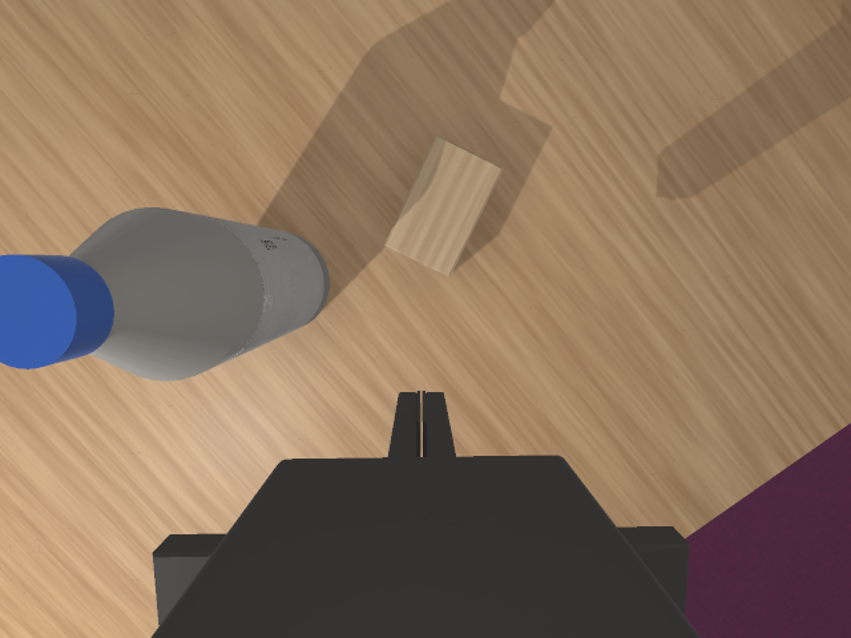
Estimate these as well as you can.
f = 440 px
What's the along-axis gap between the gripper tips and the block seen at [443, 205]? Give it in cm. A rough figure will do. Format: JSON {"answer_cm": 10}
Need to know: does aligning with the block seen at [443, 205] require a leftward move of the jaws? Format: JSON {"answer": false}
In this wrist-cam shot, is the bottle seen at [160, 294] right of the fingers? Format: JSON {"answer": false}
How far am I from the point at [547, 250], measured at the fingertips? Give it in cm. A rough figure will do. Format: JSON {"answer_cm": 17}
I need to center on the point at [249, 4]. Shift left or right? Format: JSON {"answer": "left"}
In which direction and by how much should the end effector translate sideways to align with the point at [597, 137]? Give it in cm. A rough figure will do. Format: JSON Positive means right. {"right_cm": 11}
